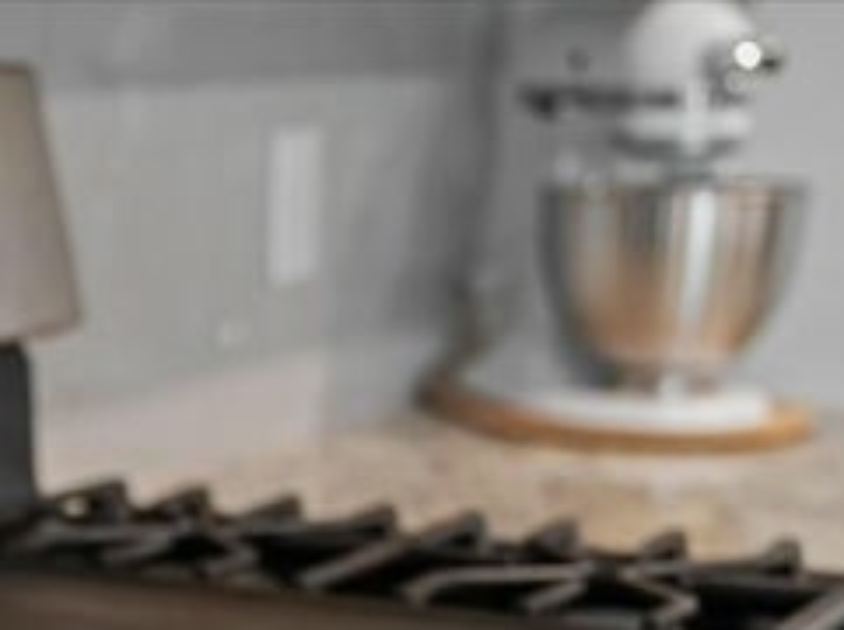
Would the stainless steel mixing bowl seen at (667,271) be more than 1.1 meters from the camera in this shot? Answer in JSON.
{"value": true}
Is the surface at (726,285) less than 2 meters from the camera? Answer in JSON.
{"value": false}
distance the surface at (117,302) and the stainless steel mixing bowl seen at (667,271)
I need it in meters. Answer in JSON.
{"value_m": 0.48}
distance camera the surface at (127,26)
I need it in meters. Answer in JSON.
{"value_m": 2.36}
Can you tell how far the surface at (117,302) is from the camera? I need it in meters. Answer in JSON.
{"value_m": 2.42}
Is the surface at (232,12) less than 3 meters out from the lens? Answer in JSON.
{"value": true}
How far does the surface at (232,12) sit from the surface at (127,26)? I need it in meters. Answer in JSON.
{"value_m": 0.17}
